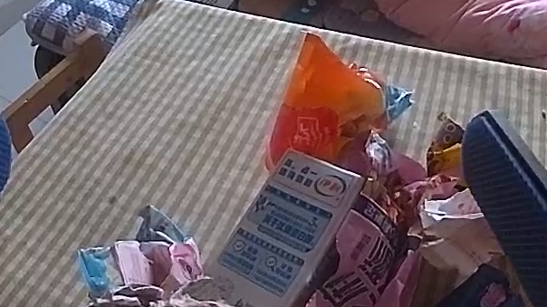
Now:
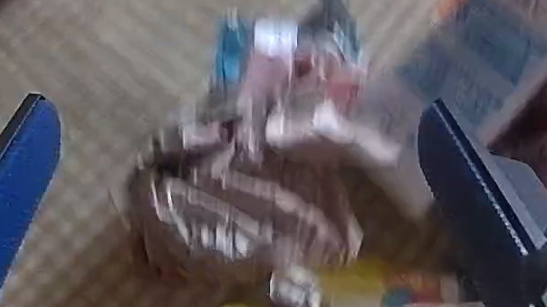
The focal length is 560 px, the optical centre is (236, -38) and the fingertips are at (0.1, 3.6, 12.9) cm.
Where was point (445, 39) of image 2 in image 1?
[250, 226]
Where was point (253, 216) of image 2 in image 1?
out of view
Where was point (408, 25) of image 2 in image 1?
[238, 219]
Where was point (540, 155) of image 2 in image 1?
[348, 286]
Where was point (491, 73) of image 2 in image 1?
[291, 241]
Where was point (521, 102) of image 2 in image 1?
[319, 254]
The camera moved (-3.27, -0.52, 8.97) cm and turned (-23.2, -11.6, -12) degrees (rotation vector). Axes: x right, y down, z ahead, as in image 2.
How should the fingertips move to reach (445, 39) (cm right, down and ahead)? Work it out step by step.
In image 1: (250, 226)
Lens distortion: too large to triangulate
Depth by eye ~ 20.7 cm
Right of the camera ~ 8.2 cm
Down from the camera ~ 3.0 cm
Offset = (right, down, depth) - fingertips = (8.2, 3.0, 20.7) - (0.1, 3.6, 12.9) = (8.1, -0.6, 7.8) cm
Between the fingers? no
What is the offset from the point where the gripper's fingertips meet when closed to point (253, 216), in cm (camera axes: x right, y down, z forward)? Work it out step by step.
In image 1: out of view, so can't triangulate
Depth by eye ~ 17.7 cm
Right of the camera ~ 0.6 cm
Down from the camera ~ 8.7 cm
Offset = (right, down, depth) - fingertips = (0.6, 8.7, 17.7) - (0.1, 3.6, 12.9) = (0.5, 5.1, 4.8) cm
Between the fingers? no
